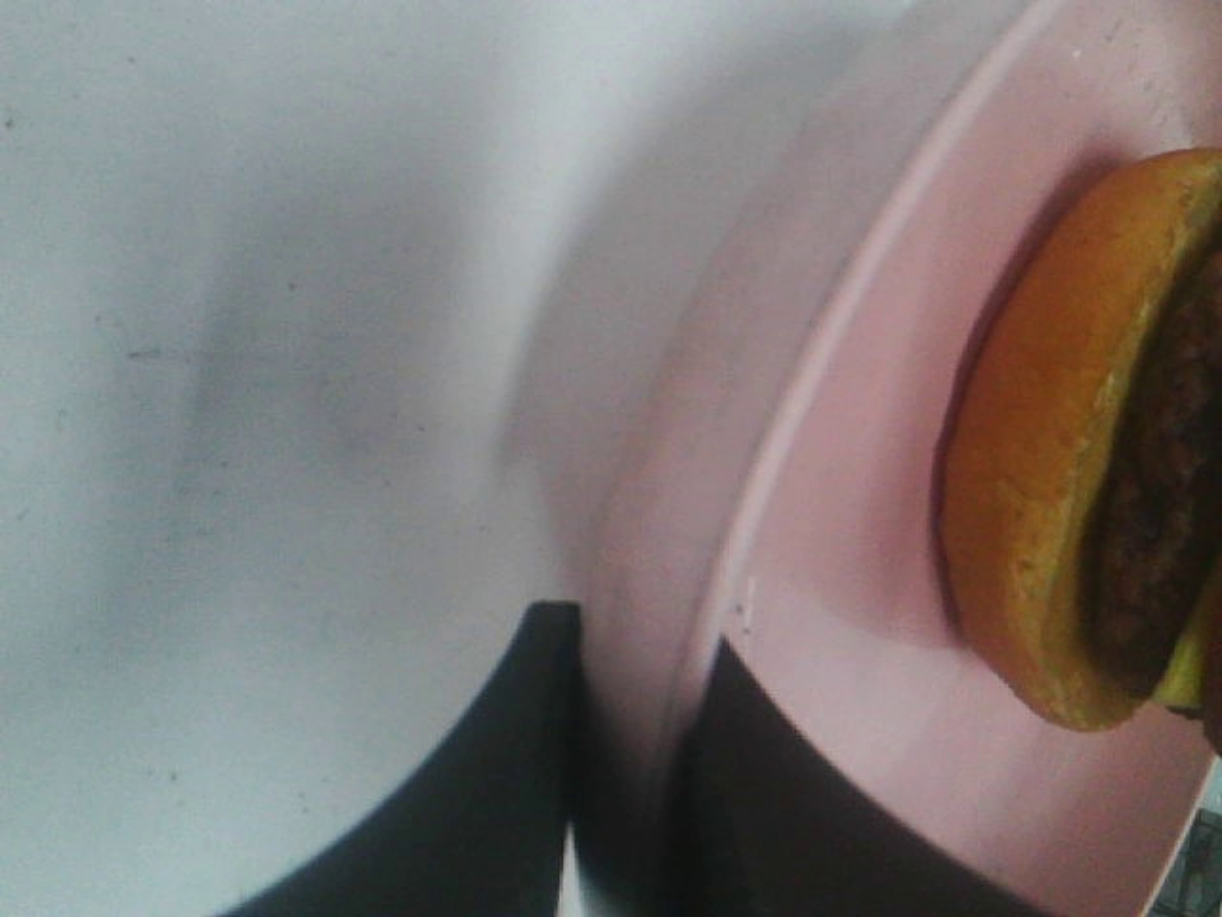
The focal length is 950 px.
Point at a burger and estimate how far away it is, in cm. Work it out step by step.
Location: (1043, 478)
Edges: (1078, 197), (1078, 730)
Size in pixels = 730 - 197 = 533 px
Real size ≈ 7.9 cm
Depth = focal length · real size / size in pixels = 950 · 7.9 / 533 = 14.1 cm
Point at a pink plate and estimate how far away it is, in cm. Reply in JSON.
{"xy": [841, 575], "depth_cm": 14.3}
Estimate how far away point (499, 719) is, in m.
0.087
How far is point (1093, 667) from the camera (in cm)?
13.9
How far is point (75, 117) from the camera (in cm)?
12.0
